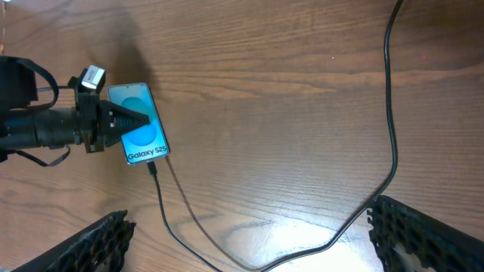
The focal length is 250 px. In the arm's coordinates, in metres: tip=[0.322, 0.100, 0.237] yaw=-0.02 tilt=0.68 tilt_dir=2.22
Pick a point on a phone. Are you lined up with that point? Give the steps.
Phone: pixel (145, 144)
Where the gripper would land if lowered straight down: (326, 178)
Error right in the picture ≈ -0.284 m
Error up in the picture ≈ 0.045 m
Picture right, in the arm's axes = (cos(yaw), sin(yaw)) = (cos(-0.02), sin(-0.02)) = (1.000, -0.020)
Picture up, in the arm's axes = (-sin(yaw), cos(yaw)) = (0.020, 1.000)
Move = error right * picture right + error up * picture up = -0.284 * (1.000, -0.020) + 0.045 * (0.020, 1.000) = (-0.283, 0.051) m
Goal = tip + move = (0.322, 0.100) + (-0.283, 0.051) = (0.039, 0.151) m
Distance to move = sqrt((-0.283)^2 + 0.051^2) = 0.288 m
Lined up (within 0.02 m)? 0.288 >= 0.02, so no
